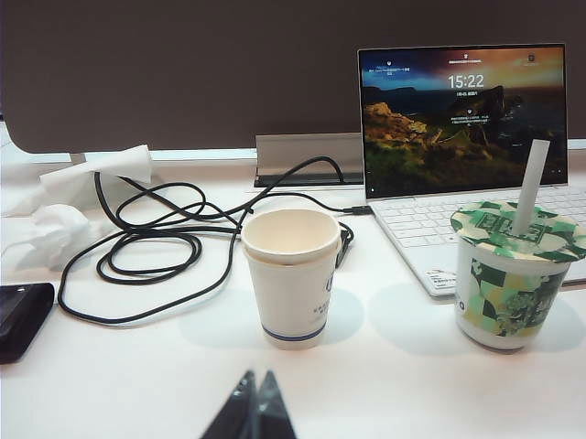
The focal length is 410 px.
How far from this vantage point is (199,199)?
23.27 inches

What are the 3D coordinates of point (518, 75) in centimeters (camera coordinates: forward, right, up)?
(57.0, 29.7, 19.8)

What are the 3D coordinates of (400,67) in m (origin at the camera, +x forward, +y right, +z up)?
(0.549, 0.131, 0.202)

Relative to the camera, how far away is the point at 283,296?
0.295 meters

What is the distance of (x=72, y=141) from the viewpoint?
0.716 m

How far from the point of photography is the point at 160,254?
0.459m

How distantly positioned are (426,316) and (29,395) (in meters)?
0.308

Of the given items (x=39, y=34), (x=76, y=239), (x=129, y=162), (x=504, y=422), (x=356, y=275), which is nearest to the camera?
(x=504, y=422)

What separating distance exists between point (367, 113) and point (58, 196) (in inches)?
16.34

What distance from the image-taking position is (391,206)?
0.540 metres

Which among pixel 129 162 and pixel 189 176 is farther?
pixel 189 176

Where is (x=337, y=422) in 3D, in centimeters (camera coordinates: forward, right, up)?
(27.0, 2.4, -13.0)

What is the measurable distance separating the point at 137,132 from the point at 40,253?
1.081 ft

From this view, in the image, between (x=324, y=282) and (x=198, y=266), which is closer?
(x=324, y=282)

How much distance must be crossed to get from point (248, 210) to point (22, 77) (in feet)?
1.498

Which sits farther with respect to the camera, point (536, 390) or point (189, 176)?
point (189, 176)

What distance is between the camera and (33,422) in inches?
10.66

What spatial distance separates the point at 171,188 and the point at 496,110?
1.564 feet

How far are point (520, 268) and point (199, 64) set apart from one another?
1.865 ft

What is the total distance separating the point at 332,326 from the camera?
349 mm

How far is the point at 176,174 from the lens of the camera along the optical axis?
683 millimetres

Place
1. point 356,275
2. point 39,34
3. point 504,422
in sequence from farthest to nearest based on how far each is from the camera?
point 39,34 > point 356,275 > point 504,422

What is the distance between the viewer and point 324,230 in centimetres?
32.2
